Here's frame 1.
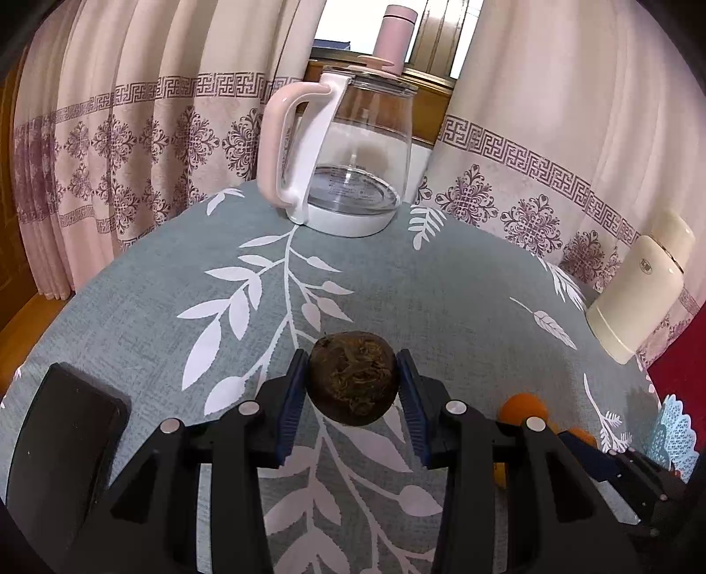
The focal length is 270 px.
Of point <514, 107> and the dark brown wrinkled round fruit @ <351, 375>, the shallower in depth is the dark brown wrinkled round fruit @ <351, 375>.
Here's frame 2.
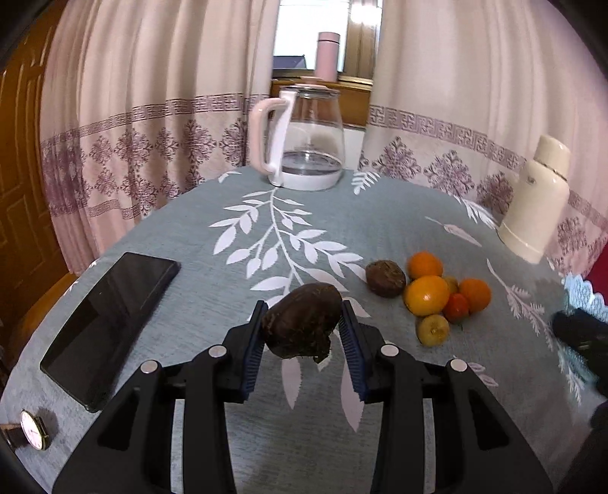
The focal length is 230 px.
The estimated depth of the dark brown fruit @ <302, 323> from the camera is 9.9 cm.
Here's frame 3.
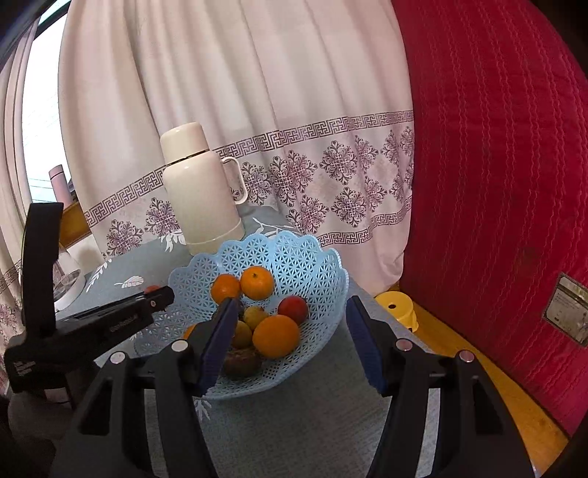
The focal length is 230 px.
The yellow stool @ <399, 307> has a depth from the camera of 92.6 cm.
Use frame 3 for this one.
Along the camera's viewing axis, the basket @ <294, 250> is 26.8 cm out.
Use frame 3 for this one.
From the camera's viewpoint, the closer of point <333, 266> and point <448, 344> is point <333, 266>.
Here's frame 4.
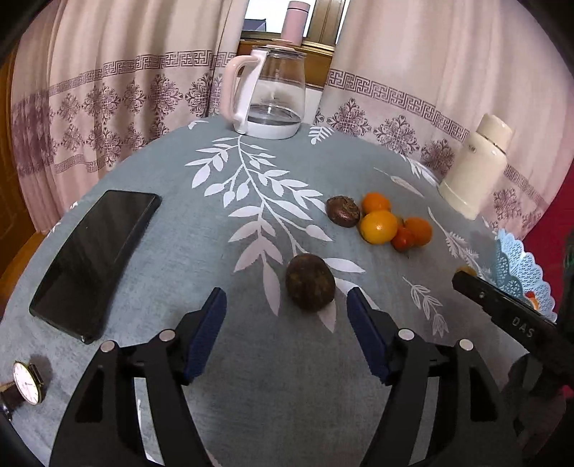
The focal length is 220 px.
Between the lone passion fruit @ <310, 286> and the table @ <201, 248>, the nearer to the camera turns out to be the lone passion fruit.
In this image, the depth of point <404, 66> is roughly 40.3 cm.
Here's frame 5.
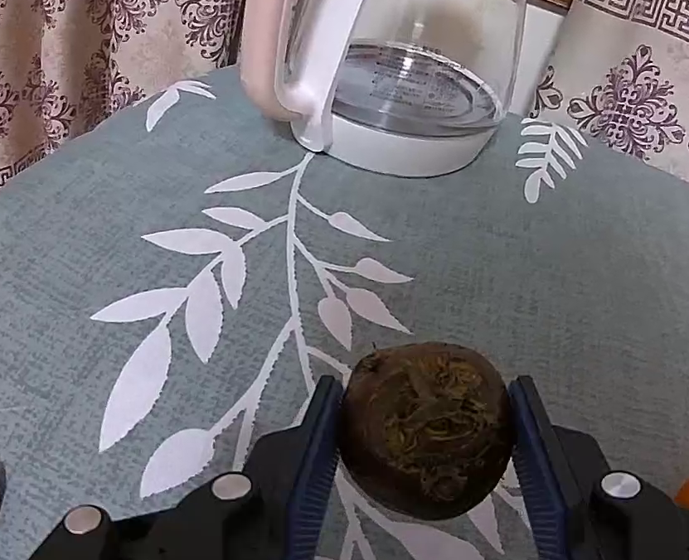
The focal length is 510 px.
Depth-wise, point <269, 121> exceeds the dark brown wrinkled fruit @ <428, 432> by 22.9 cm.
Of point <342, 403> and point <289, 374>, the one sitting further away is point <289, 374>.
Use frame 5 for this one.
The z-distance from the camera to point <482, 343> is 21.2 cm.
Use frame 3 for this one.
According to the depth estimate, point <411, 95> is 74.6 cm from the camera.
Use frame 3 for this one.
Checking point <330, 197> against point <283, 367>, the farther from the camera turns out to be point <330, 197>.
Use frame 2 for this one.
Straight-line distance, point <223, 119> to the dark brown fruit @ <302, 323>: 61.2 cm.
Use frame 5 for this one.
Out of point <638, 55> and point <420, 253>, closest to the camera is point <420, 253>.
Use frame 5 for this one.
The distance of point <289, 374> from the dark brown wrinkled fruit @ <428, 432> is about 9.3 cm.
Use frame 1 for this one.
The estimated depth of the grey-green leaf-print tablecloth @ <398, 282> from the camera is 25.8 cm.
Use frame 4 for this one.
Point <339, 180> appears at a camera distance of 32.0 cm.
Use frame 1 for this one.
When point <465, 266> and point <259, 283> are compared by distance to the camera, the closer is point <259, 283>.
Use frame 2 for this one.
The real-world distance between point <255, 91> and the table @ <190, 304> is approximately 58.0 cm.
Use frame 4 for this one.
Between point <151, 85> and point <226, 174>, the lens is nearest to point <226, 174>.
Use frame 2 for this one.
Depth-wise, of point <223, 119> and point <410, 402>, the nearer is point <410, 402>.
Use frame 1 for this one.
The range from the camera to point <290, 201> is 27.2 cm.
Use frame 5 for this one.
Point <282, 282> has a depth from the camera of 21.8 cm.
